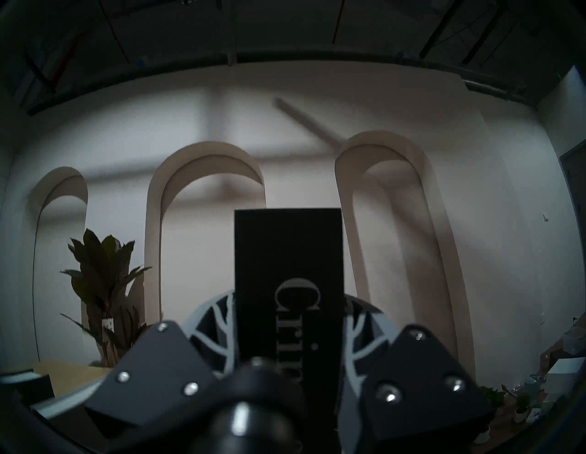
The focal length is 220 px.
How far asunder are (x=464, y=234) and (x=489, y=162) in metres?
0.807

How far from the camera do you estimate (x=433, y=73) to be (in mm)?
1914

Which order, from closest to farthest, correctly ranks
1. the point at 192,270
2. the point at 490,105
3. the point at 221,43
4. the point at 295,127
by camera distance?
1. the point at 192,270
2. the point at 295,127
3. the point at 490,105
4. the point at 221,43

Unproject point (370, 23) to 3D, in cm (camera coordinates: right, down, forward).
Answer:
(125.5, -316.8, 290.9)

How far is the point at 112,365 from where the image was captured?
103.9cm

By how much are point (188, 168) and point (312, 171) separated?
37.83 inches

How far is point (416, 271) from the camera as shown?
1.573 metres

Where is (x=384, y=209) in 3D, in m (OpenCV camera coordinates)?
(0.731, -0.136, 1.687)

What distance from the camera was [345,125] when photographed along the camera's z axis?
5.406 ft

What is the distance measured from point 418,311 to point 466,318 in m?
0.336

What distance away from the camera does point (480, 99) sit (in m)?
2.145

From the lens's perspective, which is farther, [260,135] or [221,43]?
[221,43]

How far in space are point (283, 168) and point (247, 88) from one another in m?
0.788

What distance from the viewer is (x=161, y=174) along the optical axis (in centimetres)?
152.6

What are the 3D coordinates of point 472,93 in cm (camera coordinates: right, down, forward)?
(215.0, -157.0, 215.6)

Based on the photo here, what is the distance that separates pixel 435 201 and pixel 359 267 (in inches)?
30.91

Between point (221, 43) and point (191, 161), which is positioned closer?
point (191, 161)

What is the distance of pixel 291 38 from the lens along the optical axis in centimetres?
311.7

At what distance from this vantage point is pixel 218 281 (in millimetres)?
1479

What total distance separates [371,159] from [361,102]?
47.8 cm

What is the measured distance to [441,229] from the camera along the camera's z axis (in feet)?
5.160

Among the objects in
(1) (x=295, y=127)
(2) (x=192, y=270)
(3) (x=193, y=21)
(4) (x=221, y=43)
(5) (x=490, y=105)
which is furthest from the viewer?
(4) (x=221, y=43)

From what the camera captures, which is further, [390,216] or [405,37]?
[405,37]
